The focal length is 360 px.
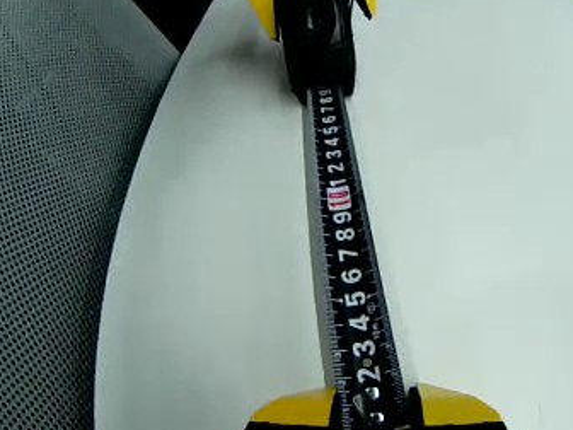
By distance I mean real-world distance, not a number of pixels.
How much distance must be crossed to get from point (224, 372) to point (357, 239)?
8.0cm

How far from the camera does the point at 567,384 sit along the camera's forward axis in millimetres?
98

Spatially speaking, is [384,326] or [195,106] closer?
[384,326]

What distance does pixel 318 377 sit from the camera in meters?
0.130

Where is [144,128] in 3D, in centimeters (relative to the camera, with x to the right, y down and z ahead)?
(-12.8, -7.4, 29.5)

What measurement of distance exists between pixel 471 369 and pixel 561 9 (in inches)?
16.59

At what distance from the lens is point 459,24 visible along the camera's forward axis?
27.0cm

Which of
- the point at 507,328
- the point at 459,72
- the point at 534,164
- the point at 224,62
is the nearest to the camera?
the point at 507,328

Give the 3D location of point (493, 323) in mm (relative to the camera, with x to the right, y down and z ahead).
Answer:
(81, 44, 123)

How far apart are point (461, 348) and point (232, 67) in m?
0.269

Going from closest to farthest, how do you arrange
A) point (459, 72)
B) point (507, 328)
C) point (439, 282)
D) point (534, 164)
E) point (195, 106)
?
point (507, 328), point (439, 282), point (534, 164), point (459, 72), point (195, 106)

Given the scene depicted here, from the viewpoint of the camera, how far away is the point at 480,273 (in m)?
0.137

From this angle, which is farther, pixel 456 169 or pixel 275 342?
pixel 456 169

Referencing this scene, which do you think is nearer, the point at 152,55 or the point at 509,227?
the point at 509,227

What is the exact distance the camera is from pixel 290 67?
0.218m

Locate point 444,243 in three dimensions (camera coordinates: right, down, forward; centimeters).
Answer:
(7.0, 1.3, 15.0)

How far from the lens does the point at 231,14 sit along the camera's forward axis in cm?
37.7

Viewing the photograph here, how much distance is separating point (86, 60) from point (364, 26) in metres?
0.245

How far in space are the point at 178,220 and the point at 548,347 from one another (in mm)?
191

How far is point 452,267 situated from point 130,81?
29.7 cm

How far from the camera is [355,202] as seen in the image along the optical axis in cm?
16.3

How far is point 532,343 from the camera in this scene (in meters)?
0.113

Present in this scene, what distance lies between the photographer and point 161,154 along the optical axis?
23.6cm
